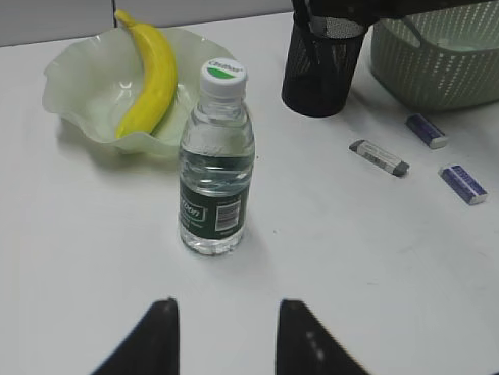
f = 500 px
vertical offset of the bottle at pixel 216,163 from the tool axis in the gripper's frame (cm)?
You'd move 2.9 cm down.

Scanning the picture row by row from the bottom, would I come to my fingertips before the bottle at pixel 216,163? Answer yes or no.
Yes.

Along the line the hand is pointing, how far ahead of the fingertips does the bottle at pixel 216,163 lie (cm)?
Looks like 24.8 cm.

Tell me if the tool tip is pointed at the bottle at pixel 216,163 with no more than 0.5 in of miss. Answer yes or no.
No.

